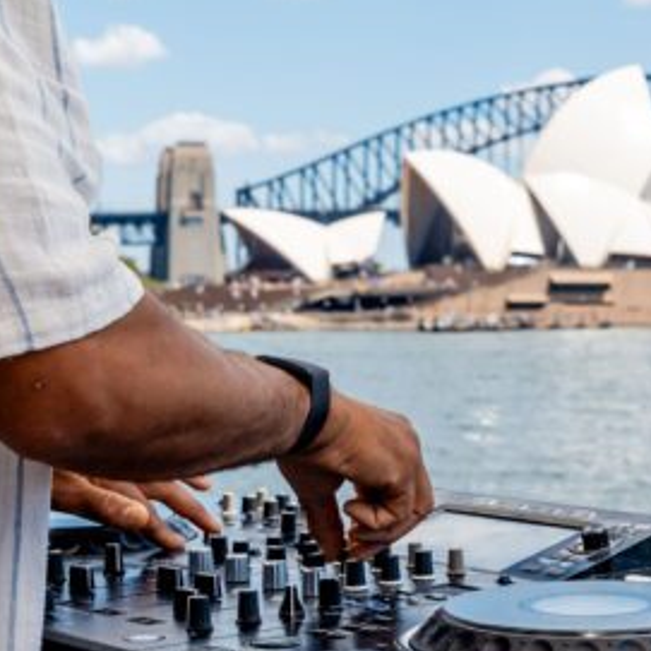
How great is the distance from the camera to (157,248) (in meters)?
34.7

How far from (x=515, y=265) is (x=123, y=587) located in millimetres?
32560

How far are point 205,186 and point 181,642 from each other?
33.4 metres

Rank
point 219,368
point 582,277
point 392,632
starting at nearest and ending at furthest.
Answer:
point 219,368
point 392,632
point 582,277

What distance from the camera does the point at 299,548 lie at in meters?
1.35

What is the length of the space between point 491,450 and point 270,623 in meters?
32.5

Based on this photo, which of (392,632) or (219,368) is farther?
(392,632)

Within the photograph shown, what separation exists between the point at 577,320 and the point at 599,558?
3223 cm

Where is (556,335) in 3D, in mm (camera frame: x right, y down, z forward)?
(4359, 187, 35681)

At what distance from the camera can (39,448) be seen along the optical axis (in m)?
0.83

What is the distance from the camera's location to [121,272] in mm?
845

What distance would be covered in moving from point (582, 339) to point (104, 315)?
37927 mm

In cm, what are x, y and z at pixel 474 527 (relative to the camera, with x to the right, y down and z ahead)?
(11, 15, 141)

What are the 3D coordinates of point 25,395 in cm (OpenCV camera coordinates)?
(-13, 3, 81)

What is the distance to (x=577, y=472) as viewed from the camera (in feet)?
115

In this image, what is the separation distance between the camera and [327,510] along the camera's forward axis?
1.04 meters

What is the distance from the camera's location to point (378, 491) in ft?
3.35

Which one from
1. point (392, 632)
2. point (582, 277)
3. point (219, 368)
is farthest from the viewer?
point (582, 277)

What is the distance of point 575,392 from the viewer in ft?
139

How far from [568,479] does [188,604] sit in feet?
115

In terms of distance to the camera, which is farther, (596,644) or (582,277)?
(582,277)

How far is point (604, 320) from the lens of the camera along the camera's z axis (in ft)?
109
